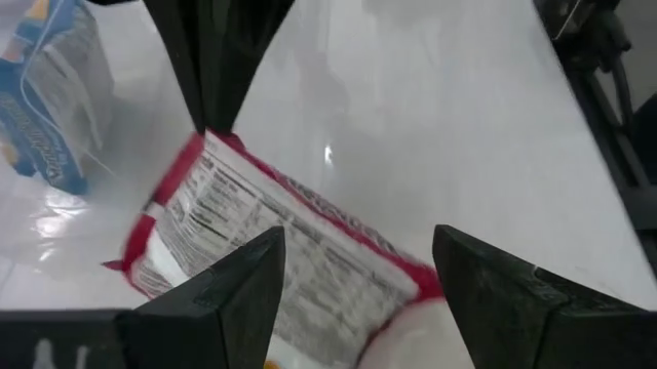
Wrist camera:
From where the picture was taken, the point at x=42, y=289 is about 25 centimetres away.
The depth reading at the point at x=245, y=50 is 13 centimetres.
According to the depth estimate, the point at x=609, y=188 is 20 centimetres from the camera.
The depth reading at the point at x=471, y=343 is 8 centimetres.
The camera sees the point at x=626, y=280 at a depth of 18 centimetres.
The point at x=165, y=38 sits 13 centimetres from the camera.
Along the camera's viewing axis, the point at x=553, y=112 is 23 centimetres out.
